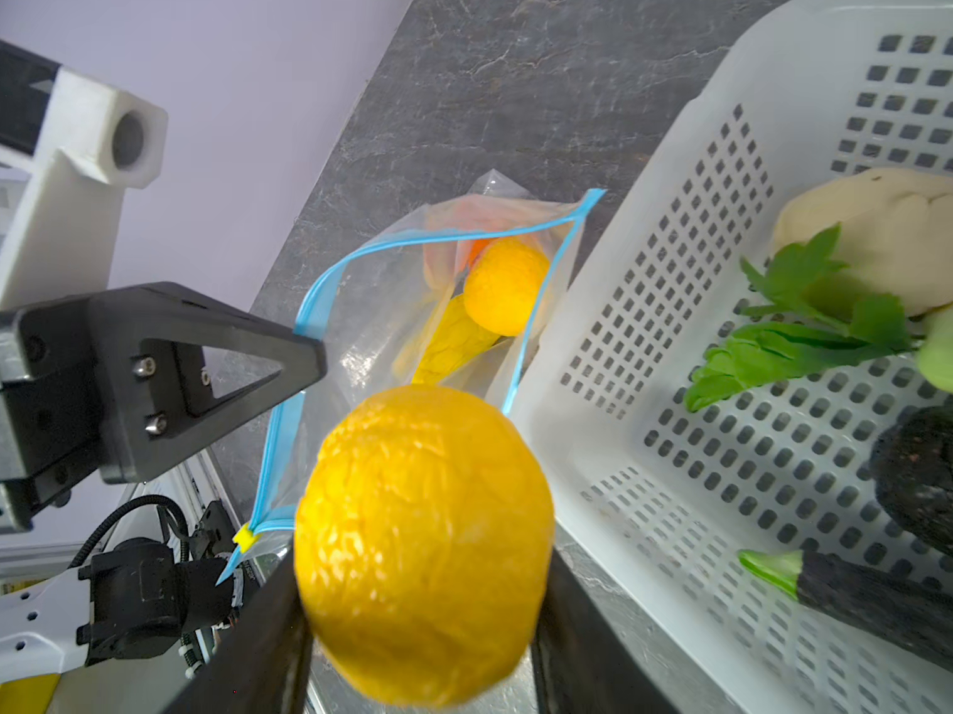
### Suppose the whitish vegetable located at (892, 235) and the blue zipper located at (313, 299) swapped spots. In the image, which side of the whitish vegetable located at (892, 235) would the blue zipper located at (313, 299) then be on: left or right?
right

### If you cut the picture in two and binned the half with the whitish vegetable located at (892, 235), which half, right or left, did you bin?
right

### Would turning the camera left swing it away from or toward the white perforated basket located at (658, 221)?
away from

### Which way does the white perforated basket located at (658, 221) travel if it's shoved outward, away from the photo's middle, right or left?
right

